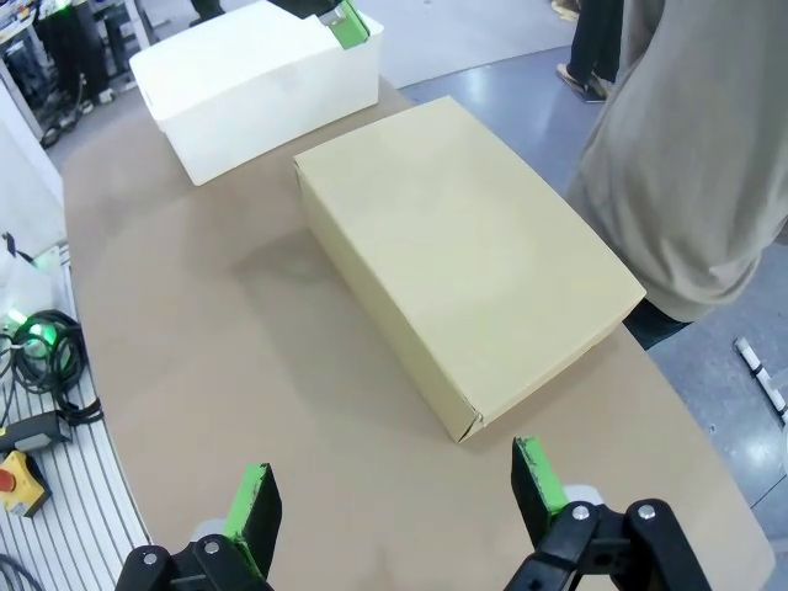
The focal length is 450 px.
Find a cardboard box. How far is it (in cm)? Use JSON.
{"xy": [485, 282], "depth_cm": 39.5}
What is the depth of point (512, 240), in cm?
41.7
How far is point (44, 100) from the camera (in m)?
2.295
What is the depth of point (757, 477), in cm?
118.5
